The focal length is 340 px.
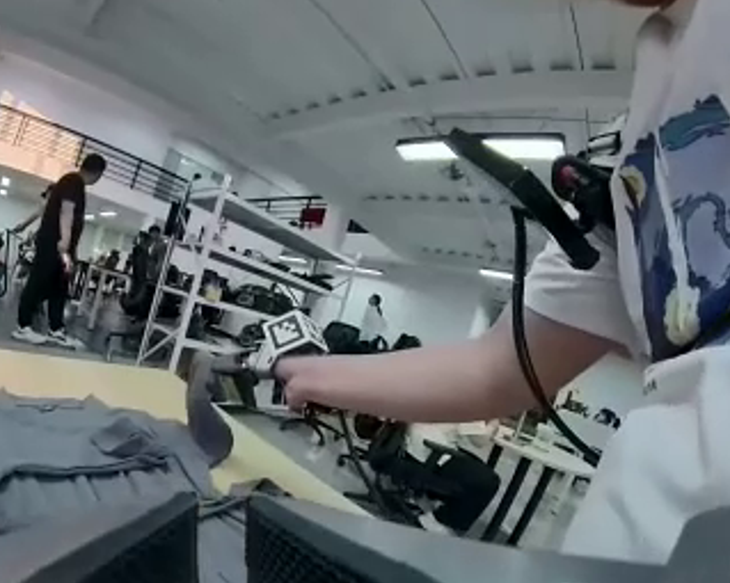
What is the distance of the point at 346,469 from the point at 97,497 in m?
2.72

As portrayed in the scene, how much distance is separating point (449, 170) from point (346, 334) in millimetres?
1611

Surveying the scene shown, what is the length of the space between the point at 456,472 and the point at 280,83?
305.1 cm

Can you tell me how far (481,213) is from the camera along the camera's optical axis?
4.10 meters

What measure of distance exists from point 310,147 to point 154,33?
76.78 inches

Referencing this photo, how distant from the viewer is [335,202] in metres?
4.40

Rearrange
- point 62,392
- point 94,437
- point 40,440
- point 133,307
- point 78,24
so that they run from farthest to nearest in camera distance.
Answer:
point 133,307 > point 78,24 > point 62,392 > point 94,437 > point 40,440

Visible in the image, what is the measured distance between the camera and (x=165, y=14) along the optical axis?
1831mm

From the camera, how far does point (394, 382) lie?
45.2 cm

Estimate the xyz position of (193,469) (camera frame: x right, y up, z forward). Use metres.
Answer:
(-0.271, -0.308, 0.487)

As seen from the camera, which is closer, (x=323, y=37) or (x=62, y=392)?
(x=62, y=392)

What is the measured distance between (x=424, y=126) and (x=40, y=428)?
3190 mm

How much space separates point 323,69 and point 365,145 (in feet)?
3.51

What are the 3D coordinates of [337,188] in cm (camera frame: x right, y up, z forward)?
(-29.5, 128.1, 437.7)

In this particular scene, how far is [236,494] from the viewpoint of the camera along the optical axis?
18.05 inches

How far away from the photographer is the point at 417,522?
6.601 ft

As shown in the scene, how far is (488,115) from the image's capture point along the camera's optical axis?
2.59m

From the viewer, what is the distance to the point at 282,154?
11.860 feet

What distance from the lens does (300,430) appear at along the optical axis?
3276 mm

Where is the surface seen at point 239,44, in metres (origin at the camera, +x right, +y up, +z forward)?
(-0.756, 1.856, 2.200)

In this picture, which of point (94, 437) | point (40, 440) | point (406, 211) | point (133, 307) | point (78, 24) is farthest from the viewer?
point (406, 211)

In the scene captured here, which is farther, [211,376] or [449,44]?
[449,44]
